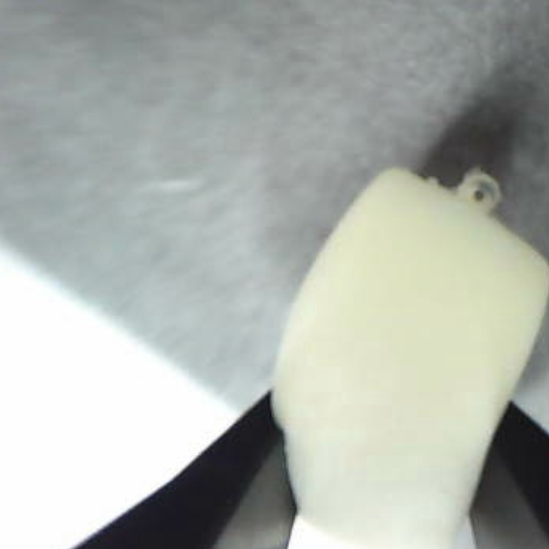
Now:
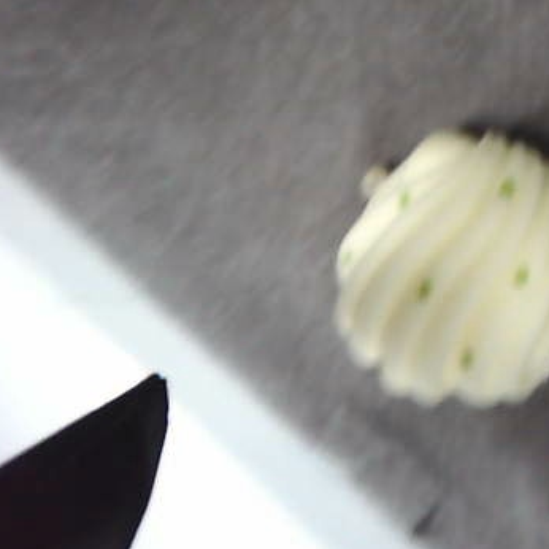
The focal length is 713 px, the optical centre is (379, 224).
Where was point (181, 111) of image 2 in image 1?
hidden
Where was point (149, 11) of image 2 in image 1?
hidden
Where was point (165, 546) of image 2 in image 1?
out of view
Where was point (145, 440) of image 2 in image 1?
on the gripper
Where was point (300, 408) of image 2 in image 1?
out of view
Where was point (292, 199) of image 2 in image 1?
out of view
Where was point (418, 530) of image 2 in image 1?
out of view
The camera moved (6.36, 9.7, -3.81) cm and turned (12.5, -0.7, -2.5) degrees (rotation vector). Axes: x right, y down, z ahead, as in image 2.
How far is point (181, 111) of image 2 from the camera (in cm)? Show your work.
Same point in image 1: hidden, so can't triangulate
Depth ≈ 18.0 cm
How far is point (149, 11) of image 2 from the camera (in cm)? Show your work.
Same point in image 1: hidden, so can't triangulate
Depth ≈ 18.0 cm
